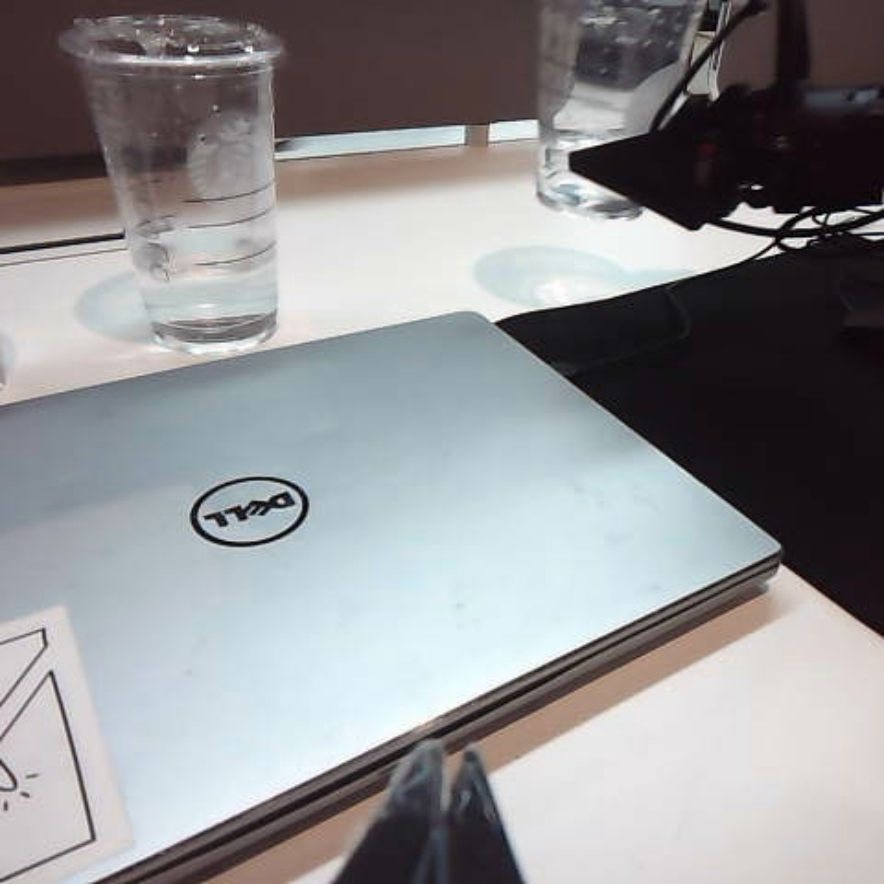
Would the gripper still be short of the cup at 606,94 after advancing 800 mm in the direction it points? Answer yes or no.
No.

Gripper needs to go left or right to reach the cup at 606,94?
Right.

